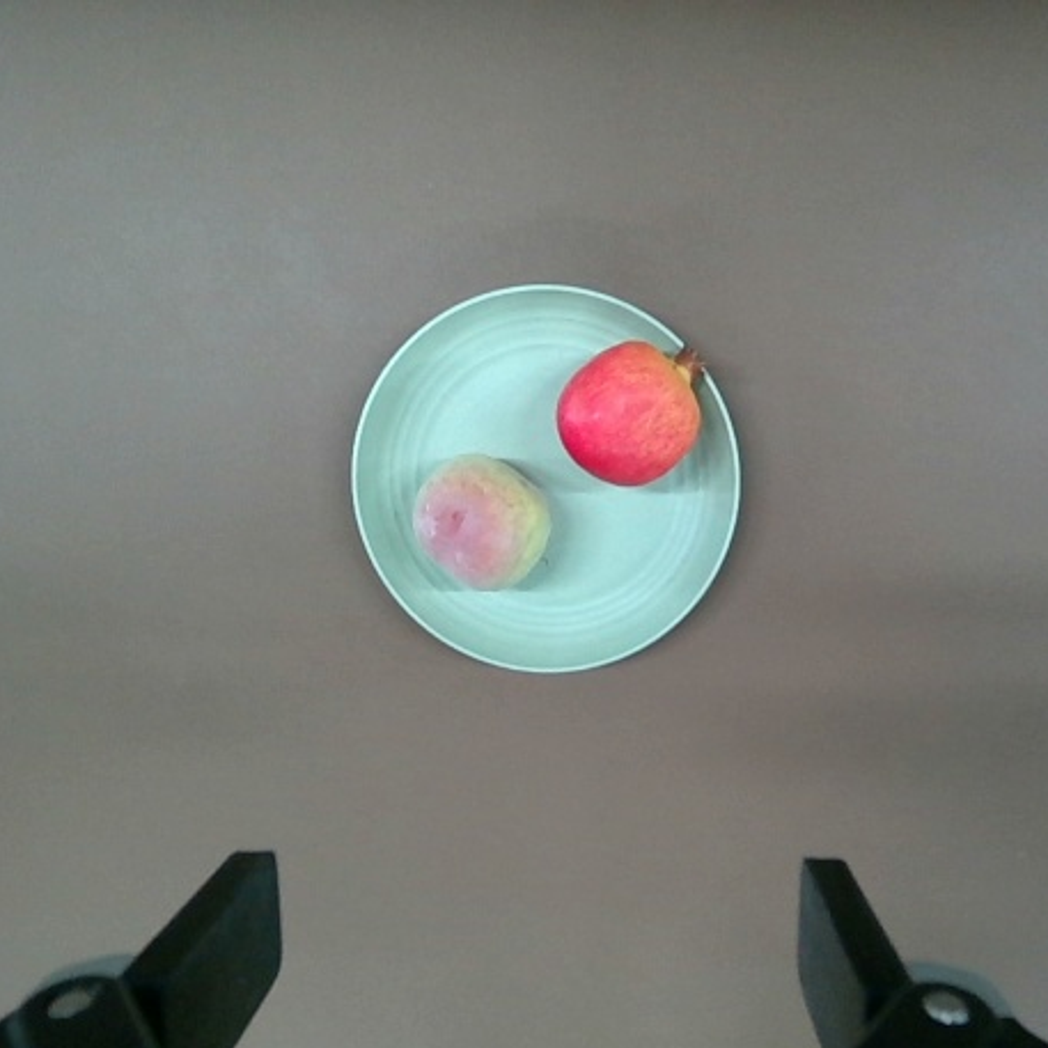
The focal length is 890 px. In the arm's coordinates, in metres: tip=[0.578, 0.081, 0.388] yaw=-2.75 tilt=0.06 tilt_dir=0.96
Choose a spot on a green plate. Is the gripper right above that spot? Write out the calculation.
Green plate: at (634, 556)
Where the gripper would land: (613, 559)
Error right in the picture ≈ 0.013 m
Error up in the picture ≈ 0.002 m
Picture right, in the arm's axes = (cos(yaw), sin(yaw)) = (cos(-2.75), sin(-2.75)) = (-0.924, -0.382)
Picture up, in the arm's axes = (-sin(yaw), cos(yaw)) = (0.382, -0.924)
Move = error right × picture right + error up × picture up = 0.013 × (-0.924, -0.382) + 0.002 × (0.382, -0.924) = (-0.011, -0.007) m
Goal = tip + move = (0.578, 0.081) + (-0.011, -0.007) = (0.567, 0.074) m
Length of the move = √((-0.011)² + (-0.007)²) = 0.013 m
Lined up (within 0.02 m)? 0.013 < 0.02, so yes
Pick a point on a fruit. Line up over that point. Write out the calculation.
Fruit: at (629, 418)
Where the gripper would land: (613, 559)
Error right in the picture ≈ 0.012 m
Error up in the picture ≈ 0.085 m
Picture right, in the arm's axes = (cos(yaw), sin(yaw)) = (cos(-2.75), sin(-2.75)) = (-0.924, -0.382)
Picture up, in the arm's axes = (-sin(yaw), cos(yaw)) = (0.382, -0.924)
Move = error right × picture right + error up × picture up = 0.012 × (-0.924, -0.382) + 0.085 × (0.382, -0.924) = (0.021, -0.083) m
Goal = tip + move = (0.578, 0.081) + (0.021, -0.083) = (0.599, -0.002) m
Length of the move = √(0.021² + (-0.083)²) = 0.086 m
Lined up before the move (within 0.02 m)? 0.086 ≥ 0.02, so no
